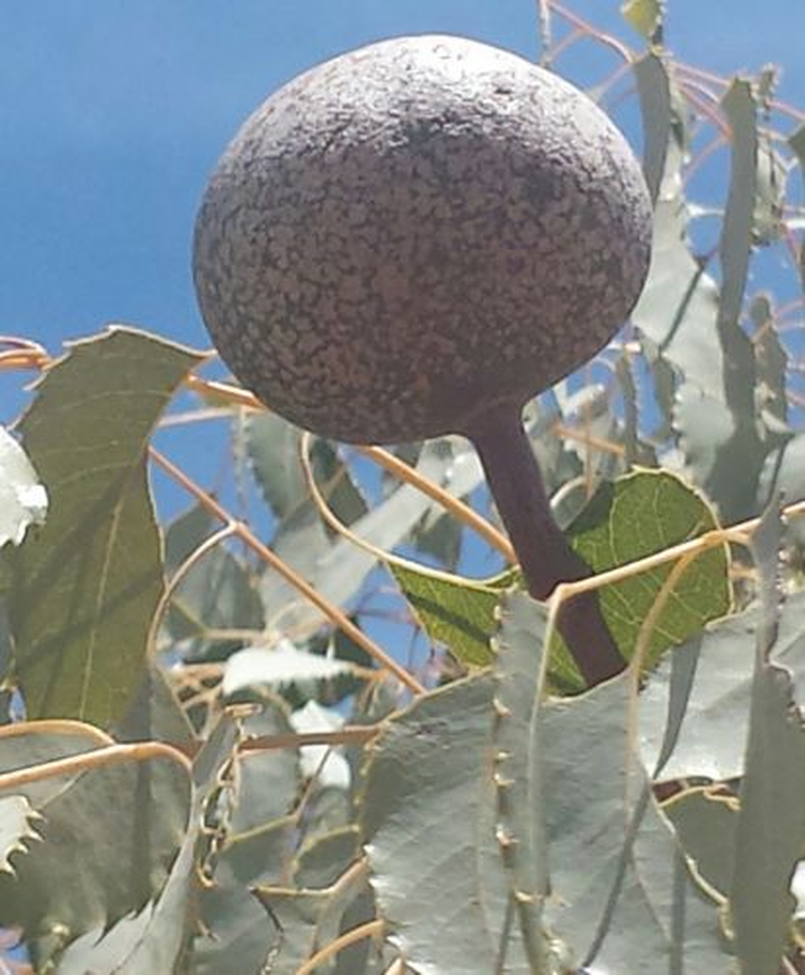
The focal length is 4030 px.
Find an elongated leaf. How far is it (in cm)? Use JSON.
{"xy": [521, 765], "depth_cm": 41.8}
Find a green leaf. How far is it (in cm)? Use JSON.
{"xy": [581, 839], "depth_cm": 41.5}
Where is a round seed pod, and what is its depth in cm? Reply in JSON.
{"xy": [427, 266], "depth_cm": 41.2}
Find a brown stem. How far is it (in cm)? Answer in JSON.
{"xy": [542, 539], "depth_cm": 43.0}
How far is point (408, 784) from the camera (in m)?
0.43
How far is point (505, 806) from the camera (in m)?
0.41
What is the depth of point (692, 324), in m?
0.60
